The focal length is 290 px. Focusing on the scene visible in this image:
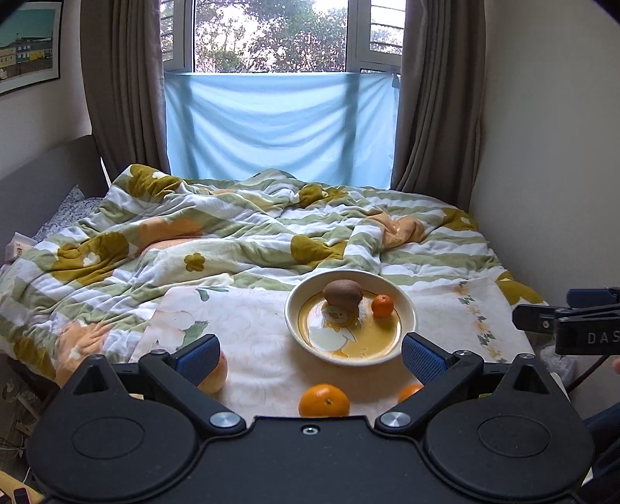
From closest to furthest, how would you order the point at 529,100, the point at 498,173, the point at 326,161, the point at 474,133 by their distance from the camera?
the point at 529,100 → the point at 498,173 → the point at 474,133 → the point at 326,161

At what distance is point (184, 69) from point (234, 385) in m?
1.60

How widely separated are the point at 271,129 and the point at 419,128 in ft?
2.52

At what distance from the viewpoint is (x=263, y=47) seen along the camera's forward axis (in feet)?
3.76

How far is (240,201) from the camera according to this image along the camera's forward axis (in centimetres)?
102.0

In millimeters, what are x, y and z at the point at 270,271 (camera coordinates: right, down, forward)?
(-116, -1, 825)

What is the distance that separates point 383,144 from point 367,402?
1452 millimetres

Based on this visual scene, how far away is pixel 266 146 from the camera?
145.3 centimetres

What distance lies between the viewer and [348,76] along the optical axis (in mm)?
1224

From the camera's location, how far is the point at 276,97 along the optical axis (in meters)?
1.29

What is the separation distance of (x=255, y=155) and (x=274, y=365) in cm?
137.2

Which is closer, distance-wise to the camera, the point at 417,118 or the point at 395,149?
the point at 417,118

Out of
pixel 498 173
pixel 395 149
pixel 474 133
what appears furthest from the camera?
pixel 395 149

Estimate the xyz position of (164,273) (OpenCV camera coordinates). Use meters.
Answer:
(-0.420, 0.006, 0.756)

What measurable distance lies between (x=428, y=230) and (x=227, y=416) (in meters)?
1.08

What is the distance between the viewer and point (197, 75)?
1.19 metres

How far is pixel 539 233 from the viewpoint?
807 millimetres

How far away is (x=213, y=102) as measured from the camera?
129.5 cm

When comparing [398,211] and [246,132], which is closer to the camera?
[398,211]

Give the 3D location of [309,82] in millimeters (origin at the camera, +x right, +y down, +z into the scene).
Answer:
(-8, -960, 1249)

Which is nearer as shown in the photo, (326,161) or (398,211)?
(398,211)

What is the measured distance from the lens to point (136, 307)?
68.6 cm

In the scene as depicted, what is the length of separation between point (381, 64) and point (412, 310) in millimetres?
1387
